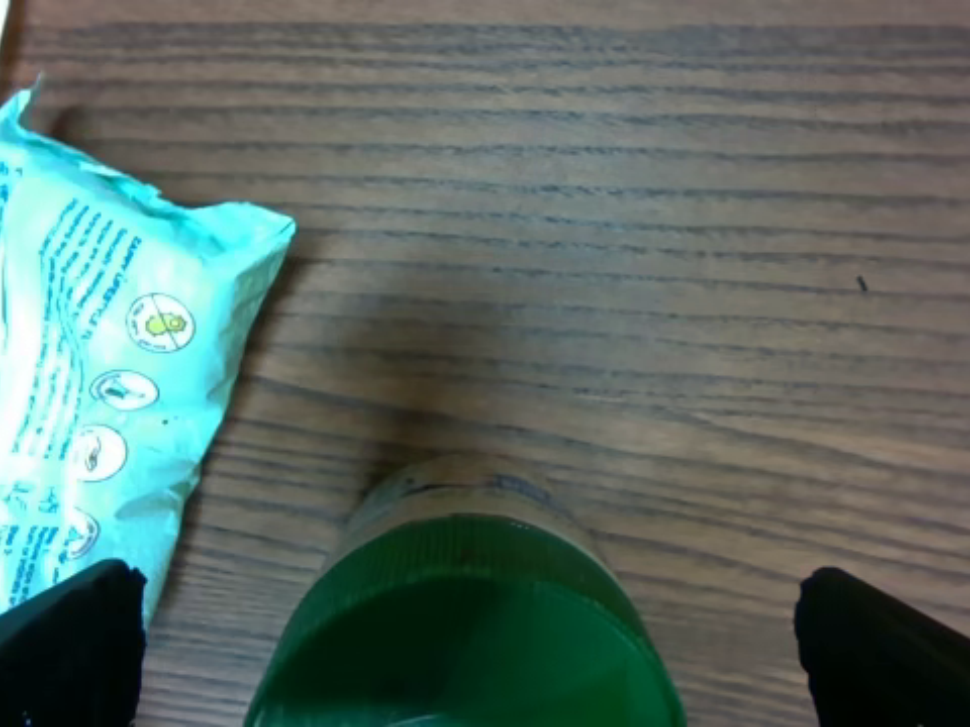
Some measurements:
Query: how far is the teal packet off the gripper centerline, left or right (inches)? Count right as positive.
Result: -3.7
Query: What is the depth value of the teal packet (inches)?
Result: 5.6
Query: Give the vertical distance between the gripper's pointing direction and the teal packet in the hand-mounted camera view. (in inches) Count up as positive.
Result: 0.3
